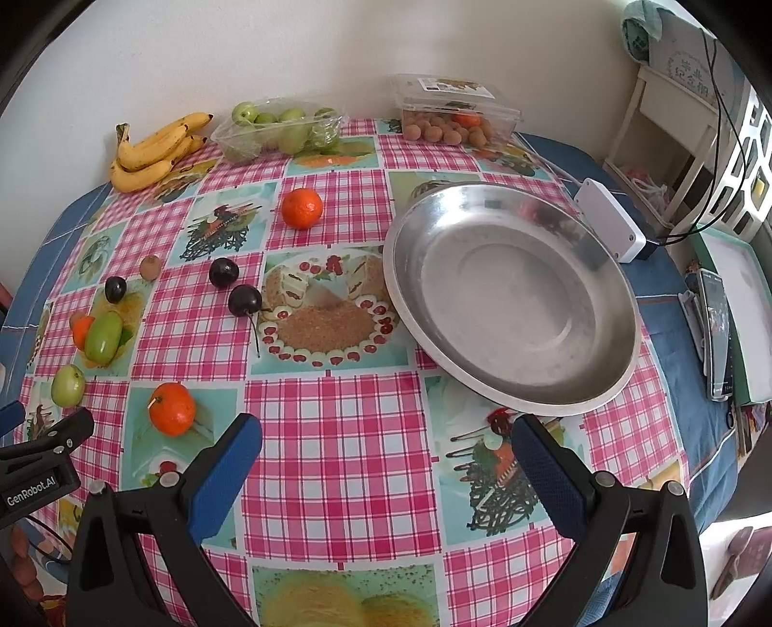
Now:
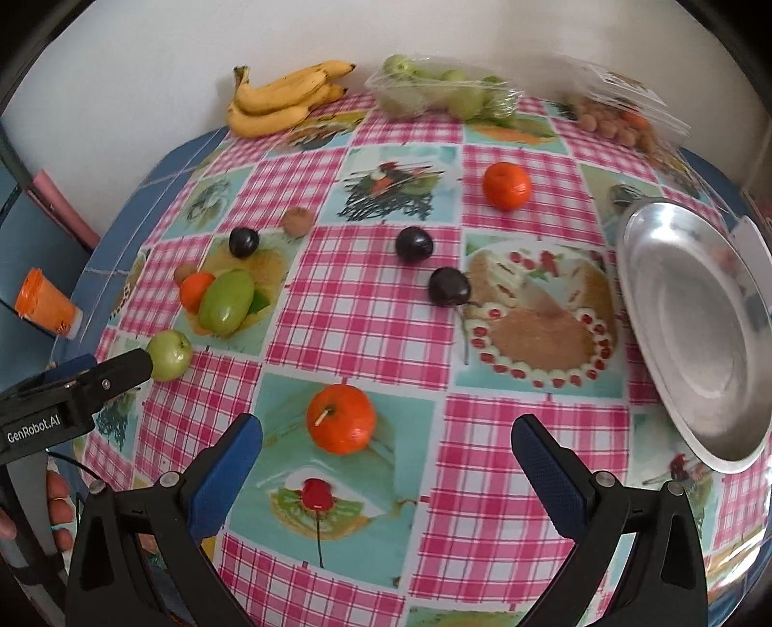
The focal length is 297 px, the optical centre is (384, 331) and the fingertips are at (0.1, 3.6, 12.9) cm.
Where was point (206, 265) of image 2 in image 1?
[92, 312]
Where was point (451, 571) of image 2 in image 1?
[273, 530]
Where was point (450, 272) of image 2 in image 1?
[243, 288]
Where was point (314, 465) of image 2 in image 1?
[165, 451]
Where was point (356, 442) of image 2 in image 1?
[179, 423]
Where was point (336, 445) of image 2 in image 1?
[166, 426]
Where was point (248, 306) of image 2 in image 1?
[118, 339]
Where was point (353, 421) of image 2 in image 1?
[172, 405]
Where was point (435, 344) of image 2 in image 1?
[237, 346]
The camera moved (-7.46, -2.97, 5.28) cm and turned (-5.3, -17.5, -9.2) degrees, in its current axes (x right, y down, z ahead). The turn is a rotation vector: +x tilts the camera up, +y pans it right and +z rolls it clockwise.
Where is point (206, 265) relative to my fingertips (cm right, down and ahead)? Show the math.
In image 1: (92, 312)
Lens distortion: too large to triangulate
Estimated depth ≈ 24.8 cm
Right of the camera ≈ -17.5 cm
Down from the camera ≈ -6.4 cm
Offset = (right, down, depth) - fingertips = (-17.5, -6.4, 24.8) - (0.1, 3.6, 12.9) = (-17.6, -10.0, 11.9) cm
Would the fingertips close on that exact spot? no
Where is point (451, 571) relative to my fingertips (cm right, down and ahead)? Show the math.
In image 1: (273, 530)
Lens distortion: too large to triangulate
Estimated depth ≈ 11.7 cm
Right of the camera ≈ 3.6 cm
Down from the camera ≈ 12.9 cm
Offset = (right, down, depth) - fingertips = (3.6, 12.9, 11.7) - (0.1, 3.6, 12.9) = (3.5, 9.3, -1.2) cm
Would the fingertips close on that exact spot? no
